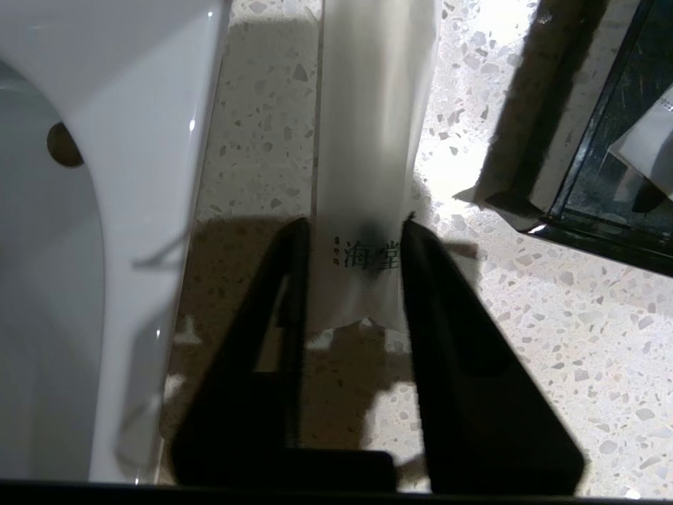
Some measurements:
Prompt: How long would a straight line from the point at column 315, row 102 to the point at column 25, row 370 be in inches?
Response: roughly 39 inches

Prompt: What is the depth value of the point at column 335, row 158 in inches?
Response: roughly 6 inches

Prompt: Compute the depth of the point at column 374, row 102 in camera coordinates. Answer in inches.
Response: roughly 6 inches

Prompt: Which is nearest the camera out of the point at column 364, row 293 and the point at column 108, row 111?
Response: the point at column 364, row 293

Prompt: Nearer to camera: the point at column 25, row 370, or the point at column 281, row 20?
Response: the point at column 281, row 20

